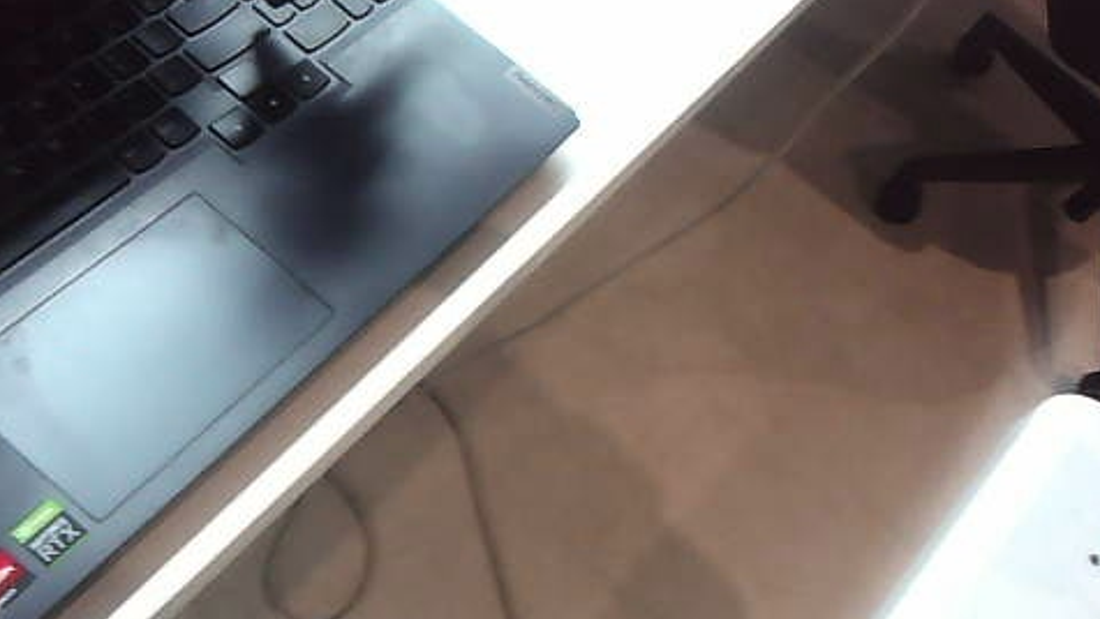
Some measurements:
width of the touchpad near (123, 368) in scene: 75 mm
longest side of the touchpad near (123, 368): 117 mm
